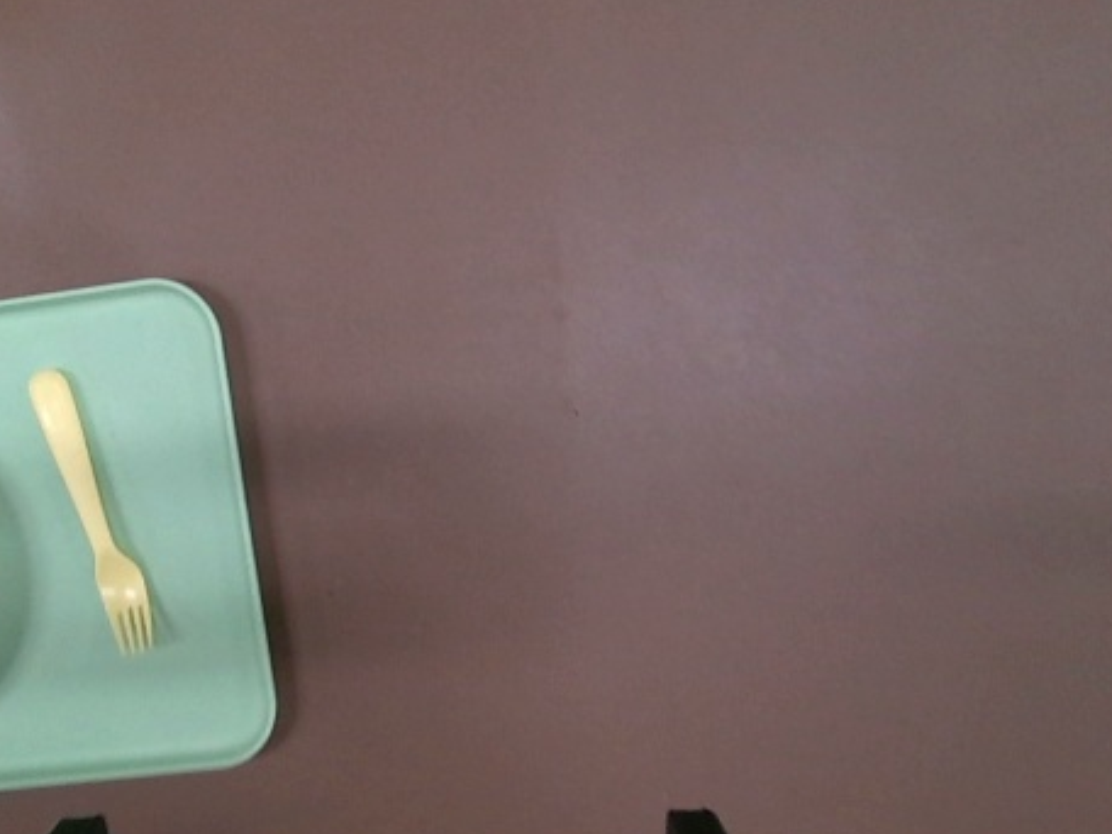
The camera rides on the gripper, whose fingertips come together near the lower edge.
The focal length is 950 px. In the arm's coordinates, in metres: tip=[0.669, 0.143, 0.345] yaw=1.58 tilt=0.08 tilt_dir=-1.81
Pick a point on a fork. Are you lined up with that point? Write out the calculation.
Fork: at (123, 588)
Where the gripper would land: (476, 532)
Gap right in the picture ≈ -0.192 m
Gap up in the picture ≈ -0.028 m
Picture right, in the arm's axes = (cos(yaw), sin(yaw)) = (cos(1.58), sin(1.58)) = (-0.009, 1.000)
Picture up, in the arm's axes = (-sin(yaw), cos(yaw)) = (-1.000, -0.009)
Move = gap right * picture right + gap up * picture up = -0.192 * (-0.009, 1.000) + (-0.028) * (-1.000, -0.009) = (0.030, -0.192) m
New position = tip + move = (0.669, 0.143) + (0.030, -0.192) = (0.699, -0.049) m
Distance to move = sqrt(0.030^2 + (-0.192)^2) = 0.194 m
Lined up (within 0.02 m)? 0.194 >= 0.02, so no
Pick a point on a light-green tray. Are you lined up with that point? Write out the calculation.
Light-green tray: at (47, 708)
Where the gripper would land: (476, 532)
Gap right in the picture ≈ -0.240 m
Gap up in the picture ≈ -0.097 m
Picture right, in the arm's axes = (cos(yaw), sin(yaw)) = (cos(1.58), sin(1.58)) = (-0.009, 1.000)
Picture up, in the arm's axes = (-sin(yaw), cos(yaw)) = (-1.000, -0.009)
Move = gap right * picture right + gap up * picture up = -0.240 * (-0.009, 1.000) + (-0.097) * (-1.000, -0.009) = (0.099, -0.239) m
New position = tip + move = (0.669, 0.143) + (0.099, -0.239) = (0.768, -0.096) m
Distance to move = sqrt(0.099^2 + (-0.239)^2) = 0.259 m
Lined up (within 0.02 m)? 0.259 >= 0.02, so no
